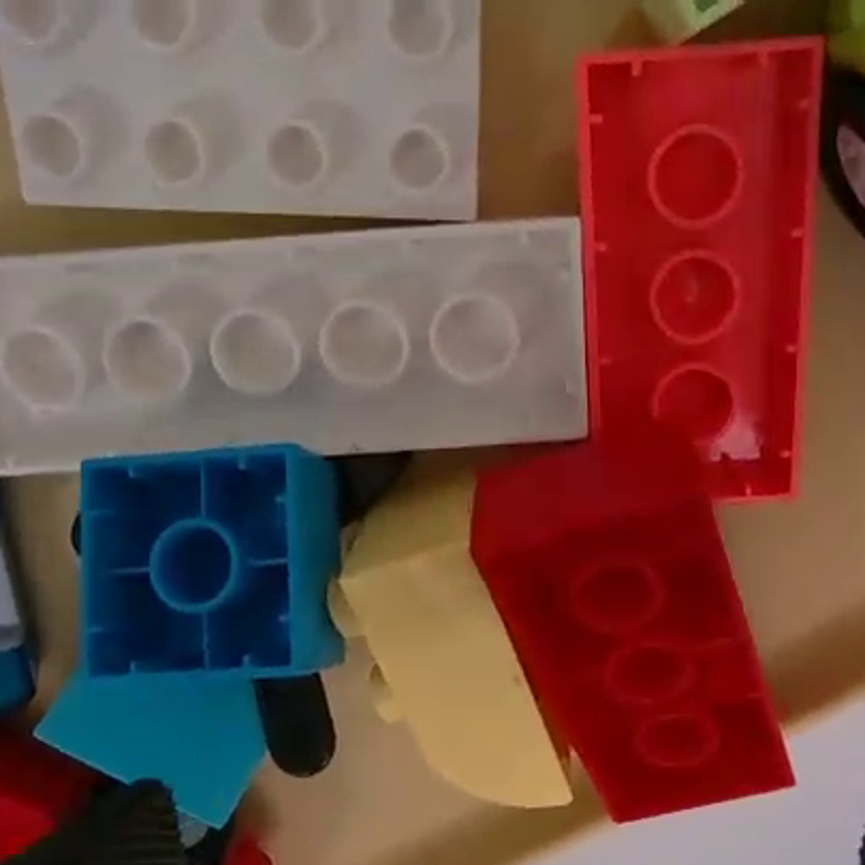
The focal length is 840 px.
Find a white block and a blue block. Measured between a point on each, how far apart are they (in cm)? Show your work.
White block: at (159, 105), depth ≈ 11.3 cm
Blue block: at (212, 556), depth ≈ 12.2 cm
Gap in the image plane ≈ 6.2 cm
Depth gap = 12.2 − 11.3 = 0.9 cm
Total distance = √(gap in the image plane² + depth gap²) = √(6.2² + 0.9²) = 6.3 cm
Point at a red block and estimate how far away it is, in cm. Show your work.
Pixel: (697, 133)
Edge pixels: (586, 268), (810, 268)
Apparent size = 810 − 586 = 224 px
Actual size ≈ 3.1 cm
Distance from the camera = focal length × actual size / apparent size = 840 × 3.1 / 224 = 11.6 cm
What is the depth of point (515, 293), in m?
0.119
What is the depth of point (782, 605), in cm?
15.2
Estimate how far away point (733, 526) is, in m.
0.147
